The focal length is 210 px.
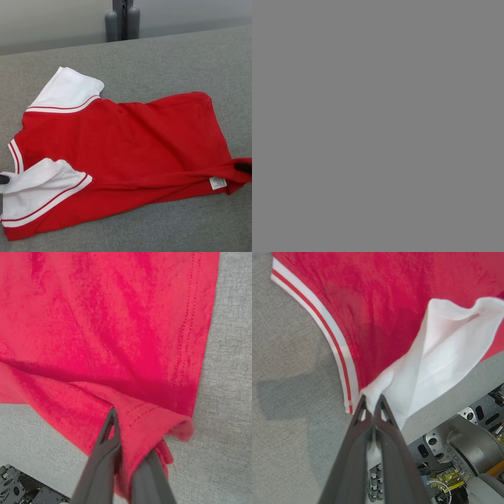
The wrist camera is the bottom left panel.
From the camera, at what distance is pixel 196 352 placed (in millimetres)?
143

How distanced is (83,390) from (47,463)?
0.334 ft

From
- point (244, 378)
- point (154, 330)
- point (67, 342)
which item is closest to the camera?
point (244, 378)

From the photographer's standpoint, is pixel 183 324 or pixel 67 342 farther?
pixel 67 342

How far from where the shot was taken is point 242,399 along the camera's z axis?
133mm

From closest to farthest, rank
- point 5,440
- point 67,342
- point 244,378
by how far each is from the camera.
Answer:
point 244,378 < point 67,342 < point 5,440

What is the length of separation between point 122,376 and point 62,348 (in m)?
0.067

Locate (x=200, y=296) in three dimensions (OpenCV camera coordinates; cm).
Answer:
(5.0, -5.5, 14.4)

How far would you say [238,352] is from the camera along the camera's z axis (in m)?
0.135

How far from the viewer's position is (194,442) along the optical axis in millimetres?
144

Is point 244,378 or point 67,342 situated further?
point 67,342

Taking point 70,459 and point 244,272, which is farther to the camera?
point 70,459

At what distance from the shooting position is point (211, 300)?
0.466 ft

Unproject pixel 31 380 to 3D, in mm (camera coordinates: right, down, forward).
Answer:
(-85, 2, 181)

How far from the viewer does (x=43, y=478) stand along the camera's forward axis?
21.0 centimetres

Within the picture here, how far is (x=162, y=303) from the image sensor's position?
0.156m

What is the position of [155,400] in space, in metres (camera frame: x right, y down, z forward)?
(0.021, 0.016, 0.153)

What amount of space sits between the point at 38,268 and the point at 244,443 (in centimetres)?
23.4

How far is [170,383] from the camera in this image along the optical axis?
0.149 m

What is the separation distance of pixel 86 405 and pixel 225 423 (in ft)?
0.324

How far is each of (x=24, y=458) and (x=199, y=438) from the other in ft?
0.620

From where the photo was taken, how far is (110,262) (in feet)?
0.567

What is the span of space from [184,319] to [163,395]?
0.054 metres
